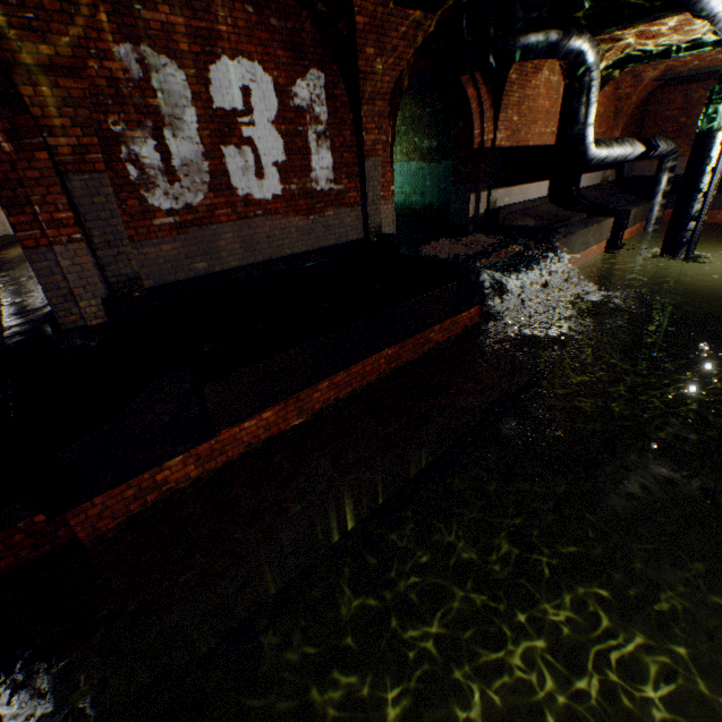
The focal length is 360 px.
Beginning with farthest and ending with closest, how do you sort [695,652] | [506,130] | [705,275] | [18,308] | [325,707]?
[705,275] → [506,130] → [18,308] → [695,652] → [325,707]

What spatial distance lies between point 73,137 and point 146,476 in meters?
4.09

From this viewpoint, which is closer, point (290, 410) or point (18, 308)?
point (290, 410)

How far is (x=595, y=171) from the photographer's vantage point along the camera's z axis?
16055mm

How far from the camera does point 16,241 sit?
18485 mm

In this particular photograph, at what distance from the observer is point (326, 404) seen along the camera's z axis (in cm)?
572

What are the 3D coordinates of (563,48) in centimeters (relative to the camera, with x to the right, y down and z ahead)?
(384, -591, 686)

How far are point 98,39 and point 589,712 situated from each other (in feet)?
37.2

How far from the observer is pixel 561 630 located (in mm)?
6367

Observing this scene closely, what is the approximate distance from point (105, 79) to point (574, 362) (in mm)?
14205

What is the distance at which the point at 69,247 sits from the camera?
15.4ft

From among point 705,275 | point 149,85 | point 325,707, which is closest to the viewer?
point 149,85

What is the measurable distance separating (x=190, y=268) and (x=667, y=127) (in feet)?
78.0

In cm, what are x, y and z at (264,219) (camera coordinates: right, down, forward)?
(-171, -252, 646)

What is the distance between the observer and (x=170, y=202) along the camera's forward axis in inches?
213

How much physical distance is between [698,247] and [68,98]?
2323 cm

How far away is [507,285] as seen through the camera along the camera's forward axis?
9.11 meters

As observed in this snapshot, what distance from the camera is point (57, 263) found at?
4.78m

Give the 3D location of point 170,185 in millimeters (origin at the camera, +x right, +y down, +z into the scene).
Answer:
(-2792, -2578, 5335)

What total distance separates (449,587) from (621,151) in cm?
1178

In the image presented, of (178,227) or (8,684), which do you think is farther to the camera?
(178,227)

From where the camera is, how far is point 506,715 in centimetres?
544

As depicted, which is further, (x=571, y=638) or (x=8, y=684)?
(x=571, y=638)
